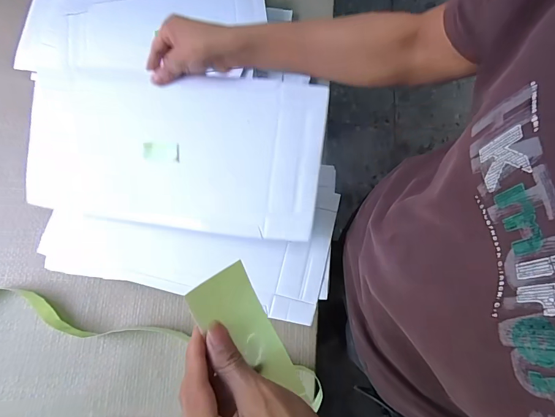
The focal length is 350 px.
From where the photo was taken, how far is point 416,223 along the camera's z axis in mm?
310

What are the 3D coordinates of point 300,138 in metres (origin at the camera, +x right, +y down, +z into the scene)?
(0.031, -0.093, 0.468)

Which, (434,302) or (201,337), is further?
(434,302)

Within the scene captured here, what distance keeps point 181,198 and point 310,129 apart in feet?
0.645

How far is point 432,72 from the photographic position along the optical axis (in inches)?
15.58

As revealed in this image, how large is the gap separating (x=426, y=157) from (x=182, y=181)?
0.310 metres

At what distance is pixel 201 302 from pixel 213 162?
263 millimetres

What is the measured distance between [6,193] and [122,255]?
0.379m

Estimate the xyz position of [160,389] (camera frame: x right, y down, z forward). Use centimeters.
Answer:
(-20.3, 31.3, 60.4)

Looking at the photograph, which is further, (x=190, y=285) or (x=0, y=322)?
(x=0, y=322)

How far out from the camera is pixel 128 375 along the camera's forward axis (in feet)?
1.998

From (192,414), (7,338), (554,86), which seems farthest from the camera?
(7,338)

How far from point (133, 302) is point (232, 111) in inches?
15.97

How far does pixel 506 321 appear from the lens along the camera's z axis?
0.643 ft

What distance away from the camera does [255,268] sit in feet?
1.642

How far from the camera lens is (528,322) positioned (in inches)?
7.25

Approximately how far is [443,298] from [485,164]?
0.104 m

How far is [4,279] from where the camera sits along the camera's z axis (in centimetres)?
64.3

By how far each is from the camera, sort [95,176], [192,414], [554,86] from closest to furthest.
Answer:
1. [554,86]
2. [192,414]
3. [95,176]

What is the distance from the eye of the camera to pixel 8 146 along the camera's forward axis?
713 mm

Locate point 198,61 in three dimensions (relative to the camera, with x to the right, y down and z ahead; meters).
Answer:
(-0.095, -0.176, 0.417)

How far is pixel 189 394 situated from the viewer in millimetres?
220

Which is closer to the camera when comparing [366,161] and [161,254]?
[161,254]
